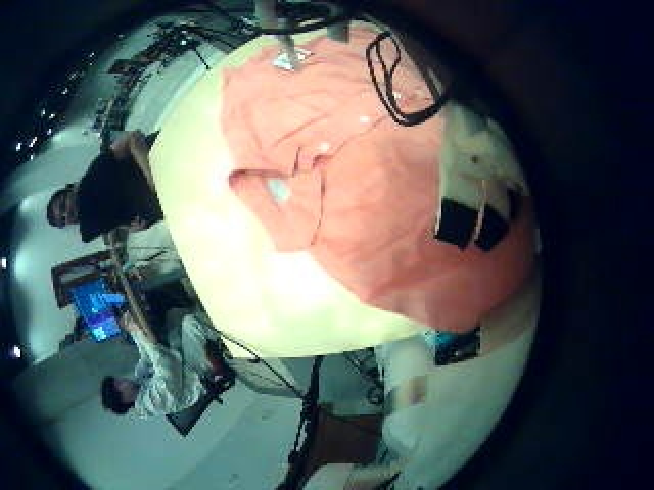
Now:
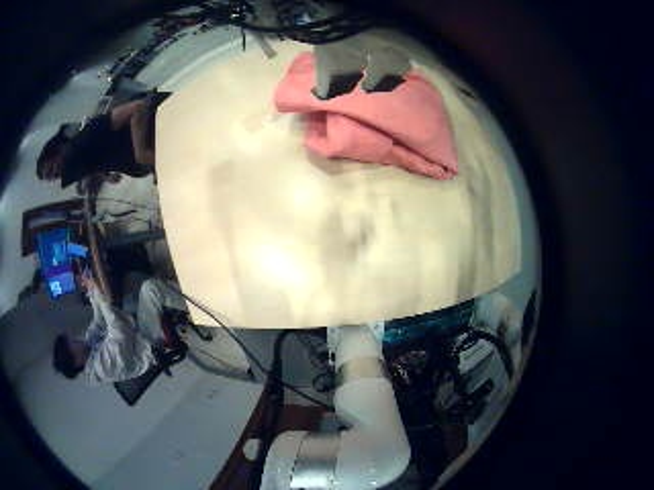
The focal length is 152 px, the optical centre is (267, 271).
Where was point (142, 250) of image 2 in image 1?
[179, 287]
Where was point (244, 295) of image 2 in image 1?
[274, 324]
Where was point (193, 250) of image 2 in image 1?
[216, 287]
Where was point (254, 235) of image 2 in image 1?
[270, 263]
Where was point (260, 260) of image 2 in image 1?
[283, 287]
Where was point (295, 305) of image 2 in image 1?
[331, 328]
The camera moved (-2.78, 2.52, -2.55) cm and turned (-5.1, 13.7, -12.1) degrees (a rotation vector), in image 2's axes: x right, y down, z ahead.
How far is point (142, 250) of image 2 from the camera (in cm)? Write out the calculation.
In image 1: (179, 287)
Lens distortion: too large to triangulate
Estimated depth ≈ 148.0 cm
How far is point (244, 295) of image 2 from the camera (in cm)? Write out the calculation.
In image 1: (274, 324)
Lens distortion: small
Without the rotation = (274, 324) rotated by (5.1, -13.7, 12.1) degrees = (228, 307)
Disparity in x = 228 - 244 = -16 px
Pixels from centre = 228 - 267 = -39 px
Depth = (focal length × move right - pixels from centre × move ahead) / disparity = (152 × (-2.78) - (-39) × (-2.55)) / (-16) = (-422.56 - 99.45) / (-16) = -522.01 / (-16) = 32.6 cm
